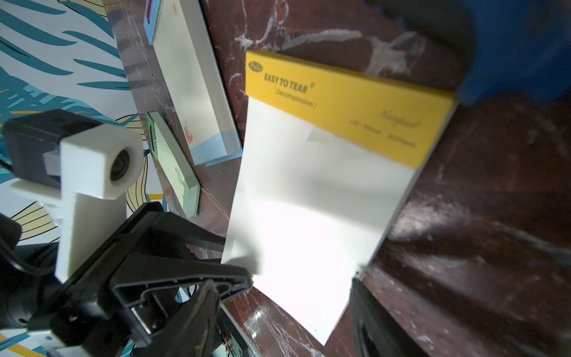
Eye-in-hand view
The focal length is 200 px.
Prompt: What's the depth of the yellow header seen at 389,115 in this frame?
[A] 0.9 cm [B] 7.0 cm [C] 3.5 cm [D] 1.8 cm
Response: [B]

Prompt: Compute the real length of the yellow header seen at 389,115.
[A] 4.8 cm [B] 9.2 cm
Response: [B]

